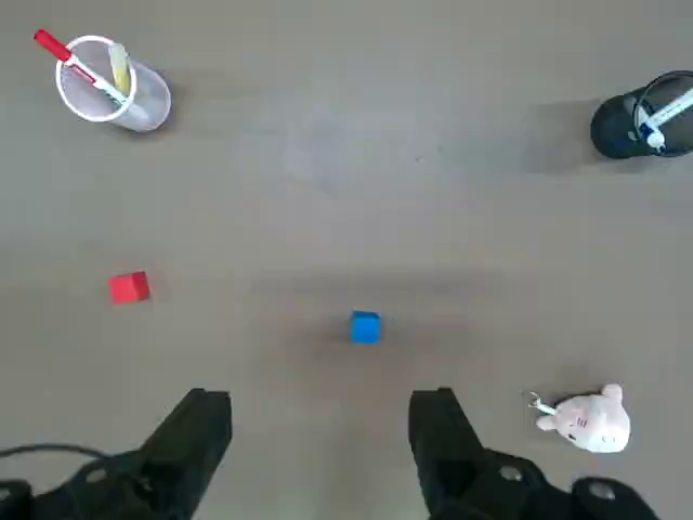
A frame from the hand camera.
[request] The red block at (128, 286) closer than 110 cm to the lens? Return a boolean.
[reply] true
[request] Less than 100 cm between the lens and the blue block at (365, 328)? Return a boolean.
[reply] true
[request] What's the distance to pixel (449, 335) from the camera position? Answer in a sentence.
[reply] Relative to the camera, pixel (449, 335) sits at a depth of 59.8 cm.
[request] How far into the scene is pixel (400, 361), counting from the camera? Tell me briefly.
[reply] The scene depth at pixel (400, 361) is 60.5 cm.
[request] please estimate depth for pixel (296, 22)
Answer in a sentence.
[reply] From the look of it, pixel (296, 22) is 53.8 cm from the camera.
